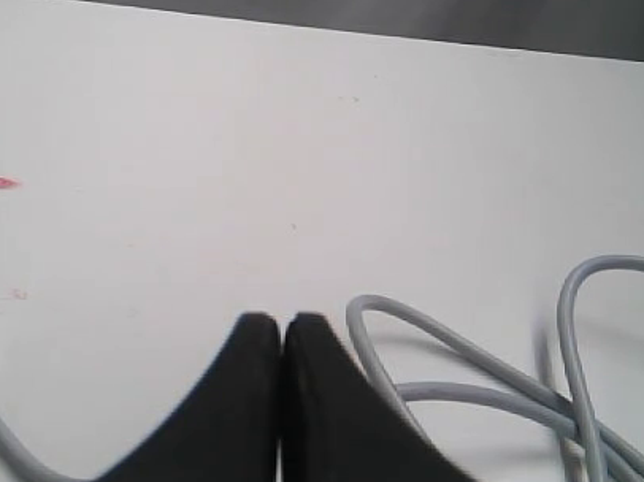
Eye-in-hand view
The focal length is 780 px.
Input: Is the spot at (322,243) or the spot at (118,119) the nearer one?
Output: The spot at (322,243)
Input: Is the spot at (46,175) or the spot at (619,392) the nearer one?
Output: The spot at (619,392)
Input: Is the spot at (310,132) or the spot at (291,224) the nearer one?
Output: The spot at (291,224)
